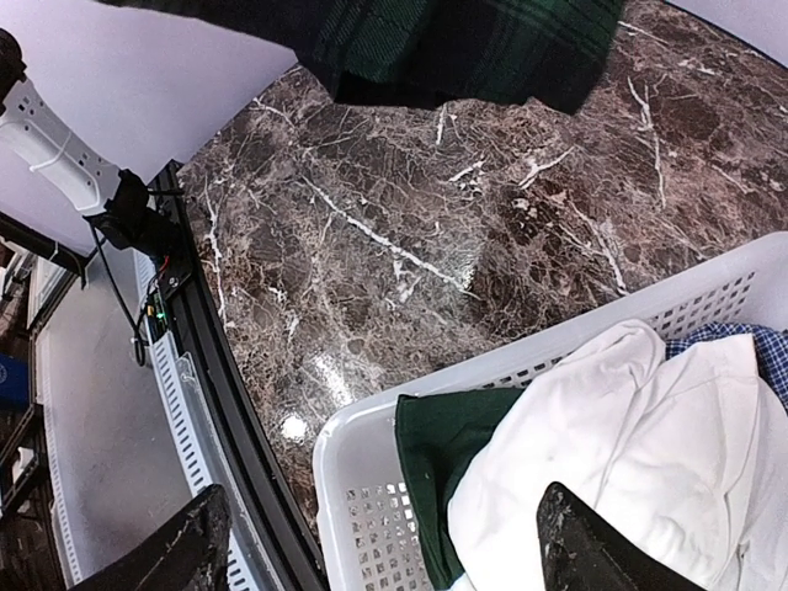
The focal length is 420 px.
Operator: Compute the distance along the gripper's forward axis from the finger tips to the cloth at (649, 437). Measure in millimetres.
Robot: Around 85 mm to go.
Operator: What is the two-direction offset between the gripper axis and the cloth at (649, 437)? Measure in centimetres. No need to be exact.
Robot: Move 15 cm to the right and 7 cm down.
